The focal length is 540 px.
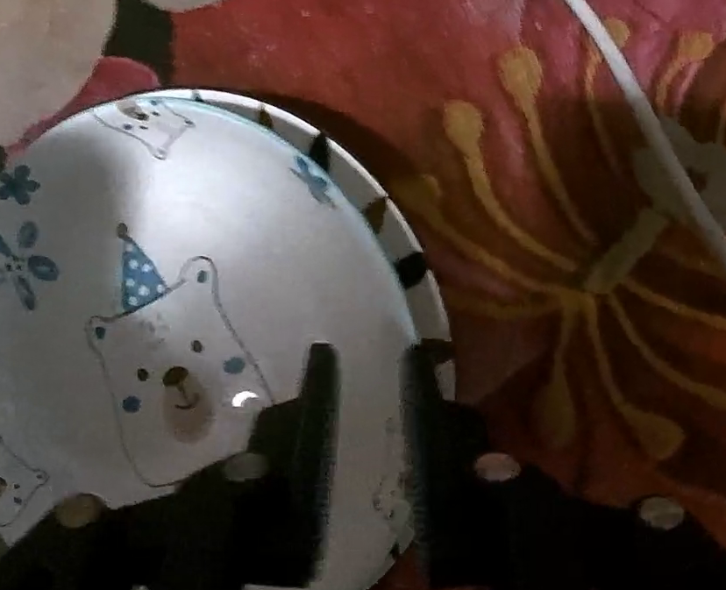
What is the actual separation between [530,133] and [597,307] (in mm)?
67

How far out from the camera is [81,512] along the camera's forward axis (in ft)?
0.23

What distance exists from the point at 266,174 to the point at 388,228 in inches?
1.57

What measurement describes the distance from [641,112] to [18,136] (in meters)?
0.27

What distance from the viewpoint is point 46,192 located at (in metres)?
0.17

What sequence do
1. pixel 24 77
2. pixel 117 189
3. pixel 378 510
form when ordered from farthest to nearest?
1. pixel 24 77
2. pixel 117 189
3. pixel 378 510

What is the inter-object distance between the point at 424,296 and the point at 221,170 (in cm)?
7.3

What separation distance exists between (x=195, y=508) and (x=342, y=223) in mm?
91

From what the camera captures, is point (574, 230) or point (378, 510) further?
point (574, 230)

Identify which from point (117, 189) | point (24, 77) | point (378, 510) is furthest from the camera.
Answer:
point (24, 77)

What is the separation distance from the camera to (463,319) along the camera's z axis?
183 millimetres

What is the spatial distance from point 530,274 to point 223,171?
108 millimetres

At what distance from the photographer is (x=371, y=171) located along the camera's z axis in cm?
18.9

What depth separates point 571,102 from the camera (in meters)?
0.18

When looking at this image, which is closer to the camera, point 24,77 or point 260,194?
point 260,194

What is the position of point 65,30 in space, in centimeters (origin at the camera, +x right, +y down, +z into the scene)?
(-15.0, -12.8, 21.5)

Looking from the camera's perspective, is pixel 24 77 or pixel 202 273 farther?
pixel 24 77

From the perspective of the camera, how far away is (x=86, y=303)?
18.2 cm

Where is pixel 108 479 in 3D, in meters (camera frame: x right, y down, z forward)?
(-0.092, 0.070, 0.174)

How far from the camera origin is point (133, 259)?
180 millimetres

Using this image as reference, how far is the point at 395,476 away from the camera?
0.14 meters

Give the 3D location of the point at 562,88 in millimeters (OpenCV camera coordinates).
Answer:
(75, -75, 180)

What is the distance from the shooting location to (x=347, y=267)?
0.484 feet
